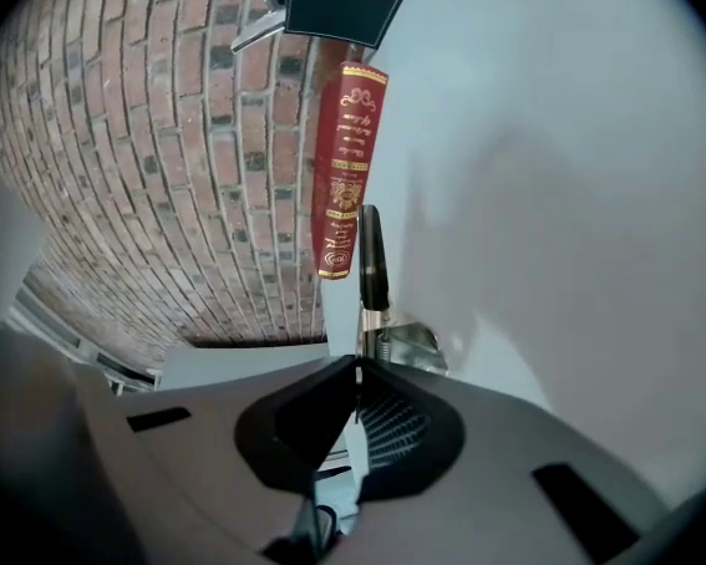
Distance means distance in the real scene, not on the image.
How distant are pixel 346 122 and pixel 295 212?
287mm

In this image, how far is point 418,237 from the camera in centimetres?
12.3

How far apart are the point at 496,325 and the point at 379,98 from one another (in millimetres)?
212

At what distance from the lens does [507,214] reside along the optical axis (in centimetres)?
6.3

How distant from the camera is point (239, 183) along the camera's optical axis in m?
0.318

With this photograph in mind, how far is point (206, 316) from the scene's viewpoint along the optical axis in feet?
2.140

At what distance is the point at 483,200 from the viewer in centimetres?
7.3

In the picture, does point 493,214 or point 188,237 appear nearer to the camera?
point 493,214

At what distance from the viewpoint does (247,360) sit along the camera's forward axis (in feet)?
2.491

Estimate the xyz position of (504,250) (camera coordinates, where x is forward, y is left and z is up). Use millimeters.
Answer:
(66, -65, 13)

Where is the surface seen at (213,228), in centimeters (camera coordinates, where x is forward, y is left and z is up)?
(37.9, 33.5, 12.5)

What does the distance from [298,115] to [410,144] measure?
0.265 m

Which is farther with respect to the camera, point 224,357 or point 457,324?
point 224,357

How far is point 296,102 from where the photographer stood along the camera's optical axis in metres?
0.230

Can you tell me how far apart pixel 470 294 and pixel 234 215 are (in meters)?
0.462

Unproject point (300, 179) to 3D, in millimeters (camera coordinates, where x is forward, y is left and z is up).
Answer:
(347, 108, 210)

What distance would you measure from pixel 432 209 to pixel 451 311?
0.063m

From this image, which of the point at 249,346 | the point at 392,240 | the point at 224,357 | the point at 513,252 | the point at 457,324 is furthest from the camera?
the point at 249,346

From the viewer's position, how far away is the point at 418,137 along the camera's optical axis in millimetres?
107

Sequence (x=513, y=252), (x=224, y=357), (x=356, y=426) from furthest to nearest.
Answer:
(x=224, y=357), (x=356, y=426), (x=513, y=252)

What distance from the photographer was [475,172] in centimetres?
7.4

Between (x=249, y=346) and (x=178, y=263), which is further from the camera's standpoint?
(x=249, y=346)

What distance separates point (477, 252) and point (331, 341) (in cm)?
45.5
